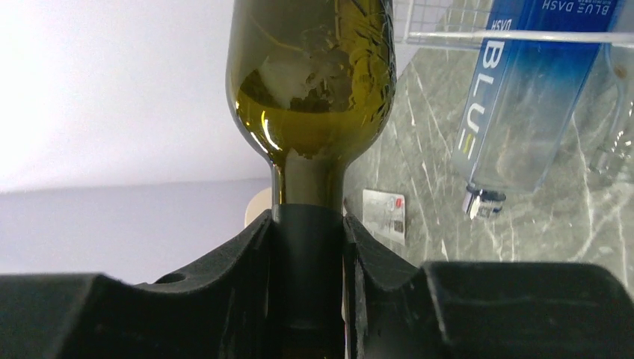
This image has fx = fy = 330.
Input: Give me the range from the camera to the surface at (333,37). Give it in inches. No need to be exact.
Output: ~4 in
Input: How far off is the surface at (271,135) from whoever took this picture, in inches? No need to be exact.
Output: ~5 in
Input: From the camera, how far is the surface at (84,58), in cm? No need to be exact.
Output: ~44 cm
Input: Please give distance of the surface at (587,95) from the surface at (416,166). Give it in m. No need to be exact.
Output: ~0.25 m
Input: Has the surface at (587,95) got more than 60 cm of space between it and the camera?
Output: nope
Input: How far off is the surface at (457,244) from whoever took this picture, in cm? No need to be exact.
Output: ~41 cm
